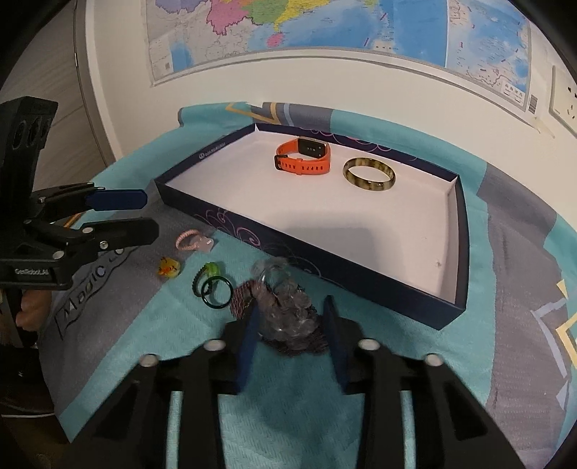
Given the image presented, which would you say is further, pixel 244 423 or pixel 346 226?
pixel 346 226

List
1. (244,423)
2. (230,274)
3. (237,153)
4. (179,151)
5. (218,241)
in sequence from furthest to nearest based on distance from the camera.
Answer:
(179,151) → (237,153) → (218,241) → (230,274) → (244,423)

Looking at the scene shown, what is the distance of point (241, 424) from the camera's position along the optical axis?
3.58 inches

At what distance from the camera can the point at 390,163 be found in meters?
0.234

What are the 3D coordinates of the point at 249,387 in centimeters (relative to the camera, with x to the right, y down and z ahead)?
(-2.3, 7.7, 10.6)

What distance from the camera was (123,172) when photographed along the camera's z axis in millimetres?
304

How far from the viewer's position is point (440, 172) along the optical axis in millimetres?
204

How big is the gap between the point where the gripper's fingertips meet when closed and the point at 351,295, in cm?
4.2

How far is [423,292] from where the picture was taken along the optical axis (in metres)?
0.104

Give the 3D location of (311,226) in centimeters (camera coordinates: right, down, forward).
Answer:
(1.9, -2.0, 18.5)

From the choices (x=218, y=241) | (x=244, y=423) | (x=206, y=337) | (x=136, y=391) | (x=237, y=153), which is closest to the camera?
(x=136, y=391)

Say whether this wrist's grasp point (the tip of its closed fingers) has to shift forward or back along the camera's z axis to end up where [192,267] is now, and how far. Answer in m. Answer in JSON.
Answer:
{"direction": "forward", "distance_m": 0.034}

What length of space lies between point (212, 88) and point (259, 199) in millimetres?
401

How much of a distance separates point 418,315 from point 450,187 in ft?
0.595

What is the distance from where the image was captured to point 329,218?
18.9 centimetres

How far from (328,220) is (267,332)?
11.1 cm

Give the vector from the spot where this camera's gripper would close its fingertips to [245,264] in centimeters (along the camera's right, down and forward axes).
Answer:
(-3.4, -2.5, 3.4)

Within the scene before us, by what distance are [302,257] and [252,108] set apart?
1.194ft

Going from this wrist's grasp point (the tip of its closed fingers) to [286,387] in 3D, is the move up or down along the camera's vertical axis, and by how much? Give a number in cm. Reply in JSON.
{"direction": "down", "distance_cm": 4.0}

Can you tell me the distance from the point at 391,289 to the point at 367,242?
0.060 meters

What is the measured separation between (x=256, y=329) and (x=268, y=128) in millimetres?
294

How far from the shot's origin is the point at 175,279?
157mm

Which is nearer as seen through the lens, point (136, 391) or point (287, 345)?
point (136, 391)

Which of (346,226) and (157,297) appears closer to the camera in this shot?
(157,297)

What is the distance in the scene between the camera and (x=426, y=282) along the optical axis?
142 mm

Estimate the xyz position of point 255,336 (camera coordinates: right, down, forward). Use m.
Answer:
(-0.016, 0.040, 0.095)

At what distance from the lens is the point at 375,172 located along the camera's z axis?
0.240 meters
